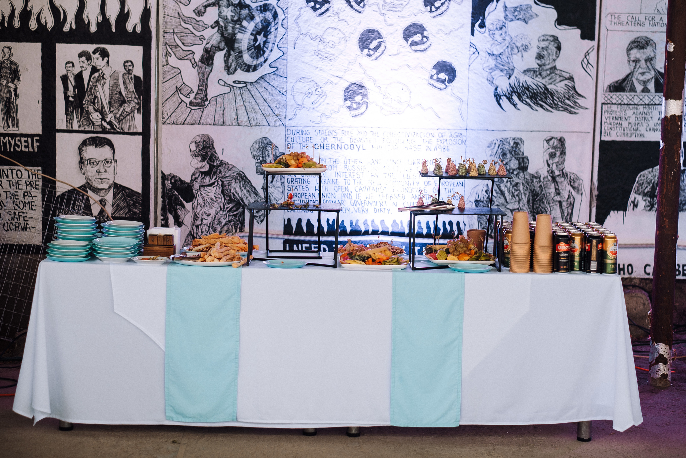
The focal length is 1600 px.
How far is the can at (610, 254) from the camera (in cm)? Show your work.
Edges: (610, 235), (609, 273)
Physical span: about 16.1 cm
Span in the image = sqrt((610 - 609)^2 + (273 - 235)^2) = 38 px
Depth = focal length * physical span / span in the image = 1600 * 16.1 / 38 = 677.9 cm
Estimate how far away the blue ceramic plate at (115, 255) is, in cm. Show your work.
Edges: (92, 253), (138, 253)
Physical span: about 19.7 cm
Span in the image = 138 - 92 = 46 px
Depth = focal length * physical span / span in the image = 1600 * 19.7 / 46 = 685.2 cm
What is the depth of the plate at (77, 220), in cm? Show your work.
Edges: (54, 219), (96, 219)
Physical span: about 18.2 cm
Span in the image = 96 - 54 = 42 px
Depth = focal length * physical span / span in the image = 1600 * 18.2 / 42 = 693.3 cm
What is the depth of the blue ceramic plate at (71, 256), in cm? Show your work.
Edges: (46, 254), (89, 257)
Physical span: about 18.5 cm
Span in the image = sqrt((89 - 46)^2 + (257 - 254)^2) = 43 px
Depth = focal length * physical span / span in the image = 1600 * 18.5 / 43 = 688.4 cm
